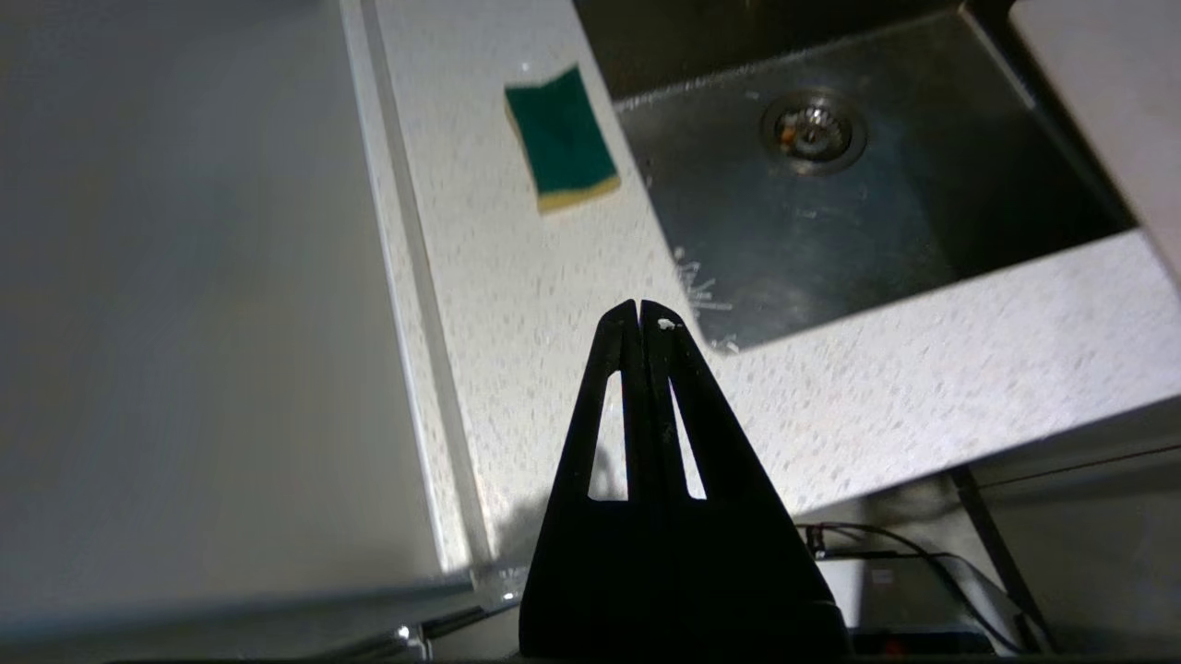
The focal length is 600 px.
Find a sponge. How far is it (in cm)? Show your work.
Position in the image: (561, 139)
Edges: (524, 151), (598, 126)
Size in the image = sqrt((598 - 524)^2 + (151 - 126)^2) = 78 px
Real size: about 5.4 cm
Distance = focal length * real size / size in the image = 600 * 5.4 / 78 = 41.5 cm
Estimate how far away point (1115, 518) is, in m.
0.747
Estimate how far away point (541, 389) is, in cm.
36.2
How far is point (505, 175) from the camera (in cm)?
42.1
